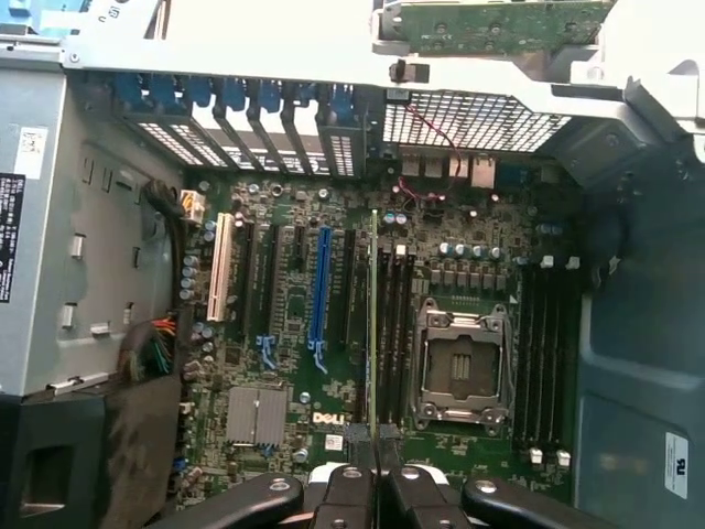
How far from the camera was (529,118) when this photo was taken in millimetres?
260

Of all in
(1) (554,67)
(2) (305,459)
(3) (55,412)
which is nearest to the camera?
(3) (55,412)

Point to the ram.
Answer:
(375, 320)

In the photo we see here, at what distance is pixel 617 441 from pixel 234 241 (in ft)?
1.022

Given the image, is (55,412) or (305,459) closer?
(55,412)

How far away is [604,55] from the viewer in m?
0.380

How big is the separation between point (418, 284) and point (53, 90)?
0.865ft

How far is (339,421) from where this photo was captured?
1.123 feet

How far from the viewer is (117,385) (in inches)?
10.25

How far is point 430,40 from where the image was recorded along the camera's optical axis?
1.120 ft

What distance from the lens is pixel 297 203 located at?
0.358 metres

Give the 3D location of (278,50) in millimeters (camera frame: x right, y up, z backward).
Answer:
(-36, 107, -210)

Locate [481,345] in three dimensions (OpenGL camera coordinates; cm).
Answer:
(10.2, -6.0, -34.1)

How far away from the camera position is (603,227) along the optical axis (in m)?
0.318

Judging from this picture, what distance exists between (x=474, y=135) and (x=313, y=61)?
0.435 ft

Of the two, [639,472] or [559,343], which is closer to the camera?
[639,472]

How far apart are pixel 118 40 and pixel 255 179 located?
0.512ft

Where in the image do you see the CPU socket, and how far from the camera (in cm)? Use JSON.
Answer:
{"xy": [461, 364], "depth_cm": 34.0}

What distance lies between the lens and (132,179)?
286 millimetres
